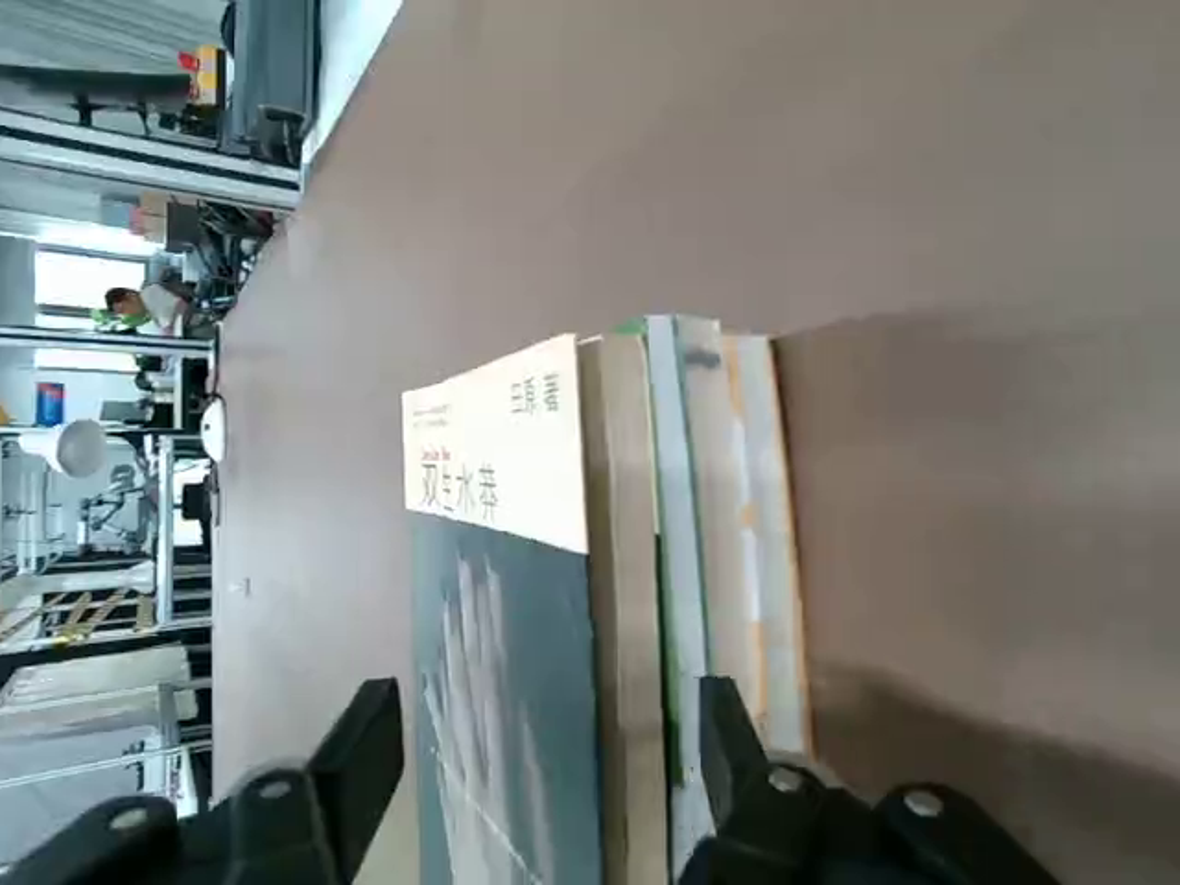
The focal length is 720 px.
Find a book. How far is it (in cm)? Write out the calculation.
Pixel: (613, 360)
Edge pixels: (593, 611), (659, 608)
Apparent size = √((659 - 593)² + (611 - 608)²) = 66 px
Actual size ≈ 1.6 cm
Depth = focal length × actual size / apparent size = 720 × 1.6 / 66 = 17.5 cm
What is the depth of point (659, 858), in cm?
16.4
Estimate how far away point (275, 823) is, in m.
0.095
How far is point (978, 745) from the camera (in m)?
0.152
